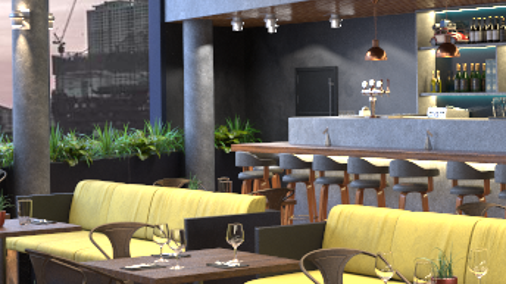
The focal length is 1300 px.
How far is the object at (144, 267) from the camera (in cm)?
701.6
